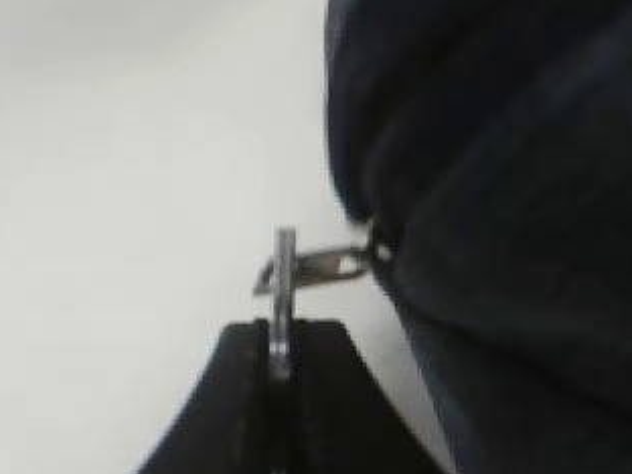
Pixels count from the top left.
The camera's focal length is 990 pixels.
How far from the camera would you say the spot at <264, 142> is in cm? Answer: 22.9
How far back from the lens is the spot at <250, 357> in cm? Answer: 10.7
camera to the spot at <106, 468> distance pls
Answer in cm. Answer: 20.3
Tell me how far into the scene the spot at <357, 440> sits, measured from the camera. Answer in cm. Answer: 9.1
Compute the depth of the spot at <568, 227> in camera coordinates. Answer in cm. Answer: 6.7
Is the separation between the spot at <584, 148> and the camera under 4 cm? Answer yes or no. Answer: no
